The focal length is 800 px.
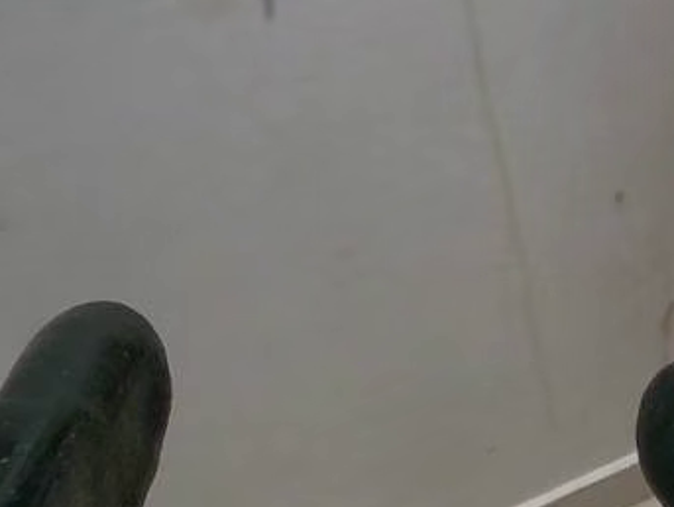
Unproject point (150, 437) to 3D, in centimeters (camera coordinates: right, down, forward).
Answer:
(-2.3, 2.2, 9.7)

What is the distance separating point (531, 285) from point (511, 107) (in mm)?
208

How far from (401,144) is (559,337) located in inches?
12.71

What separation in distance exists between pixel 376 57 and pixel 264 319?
28.5cm

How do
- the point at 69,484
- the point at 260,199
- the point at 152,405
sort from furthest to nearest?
the point at 260,199 → the point at 152,405 → the point at 69,484

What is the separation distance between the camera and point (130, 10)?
0.698 metres

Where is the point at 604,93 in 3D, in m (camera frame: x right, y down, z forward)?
(0.285, -0.171, 0.873)

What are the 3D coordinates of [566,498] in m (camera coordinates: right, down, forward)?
(0.312, 0.334, 1.064)

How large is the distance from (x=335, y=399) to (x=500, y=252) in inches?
9.75

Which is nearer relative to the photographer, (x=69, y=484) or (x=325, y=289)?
(x=69, y=484)

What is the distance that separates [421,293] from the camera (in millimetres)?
885

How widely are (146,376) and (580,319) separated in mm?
926

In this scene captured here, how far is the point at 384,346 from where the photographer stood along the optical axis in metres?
0.893

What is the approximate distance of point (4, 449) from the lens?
0.068m

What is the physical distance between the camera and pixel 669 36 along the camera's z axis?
0.876 metres

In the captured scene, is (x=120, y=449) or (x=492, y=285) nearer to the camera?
(x=120, y=449)

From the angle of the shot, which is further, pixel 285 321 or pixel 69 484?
pixel 285 321

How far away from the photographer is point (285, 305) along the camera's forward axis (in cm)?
84.2

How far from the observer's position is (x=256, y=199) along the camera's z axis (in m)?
0.802

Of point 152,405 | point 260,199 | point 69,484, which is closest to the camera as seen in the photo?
point 69,484

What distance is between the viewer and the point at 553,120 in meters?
0.865

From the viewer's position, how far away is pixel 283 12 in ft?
2.450

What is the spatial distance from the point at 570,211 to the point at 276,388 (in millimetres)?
384
